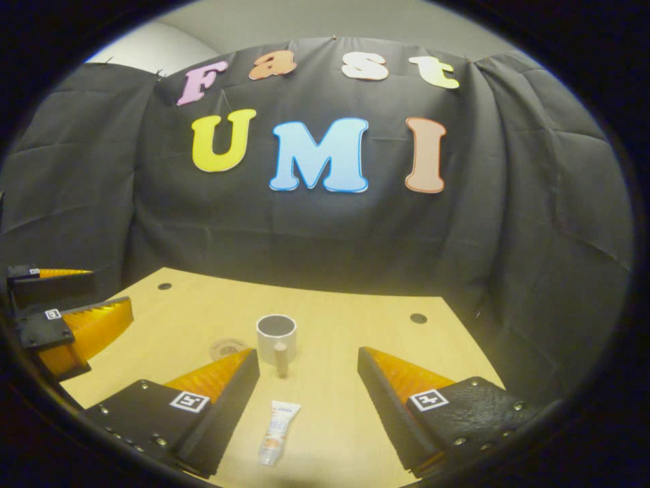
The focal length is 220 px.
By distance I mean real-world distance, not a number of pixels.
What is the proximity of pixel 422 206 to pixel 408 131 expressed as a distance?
1.037 ft

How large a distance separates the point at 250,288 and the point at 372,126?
784 millimetres

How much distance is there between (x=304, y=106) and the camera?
0.683 m

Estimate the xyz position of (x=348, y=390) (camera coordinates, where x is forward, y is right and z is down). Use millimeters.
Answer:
(310, 48, 300)

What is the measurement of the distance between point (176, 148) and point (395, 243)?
106.4cm

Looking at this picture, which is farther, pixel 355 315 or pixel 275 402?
pixel 355 315

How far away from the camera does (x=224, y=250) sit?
844mm

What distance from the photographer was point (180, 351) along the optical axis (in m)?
0.347

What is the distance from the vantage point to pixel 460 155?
2.097ft

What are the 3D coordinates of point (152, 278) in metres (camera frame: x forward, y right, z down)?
(0.649, -0.682, 0.152)

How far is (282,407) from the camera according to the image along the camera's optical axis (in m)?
0.258

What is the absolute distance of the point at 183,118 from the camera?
70.5cm

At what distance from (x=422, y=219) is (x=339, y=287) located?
41.8 cm

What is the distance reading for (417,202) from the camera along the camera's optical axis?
0.700 meters

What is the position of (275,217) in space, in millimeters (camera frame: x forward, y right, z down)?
(797, -183, -115)

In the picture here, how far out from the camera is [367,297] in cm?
69.6

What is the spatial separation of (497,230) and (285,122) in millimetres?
955

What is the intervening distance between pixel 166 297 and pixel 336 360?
566mm

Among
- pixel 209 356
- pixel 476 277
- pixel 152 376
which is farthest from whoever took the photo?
pixel 476 277

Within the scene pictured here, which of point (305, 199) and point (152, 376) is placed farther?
point (305, 199)

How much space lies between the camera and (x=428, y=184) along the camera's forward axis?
2.224 feet

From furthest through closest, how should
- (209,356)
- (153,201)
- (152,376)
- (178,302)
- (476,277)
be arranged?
1. (153,201)
2. (476,277)
3. (178,302)
4. (209,356)
5. (152,376)

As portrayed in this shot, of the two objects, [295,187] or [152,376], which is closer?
[152,376]
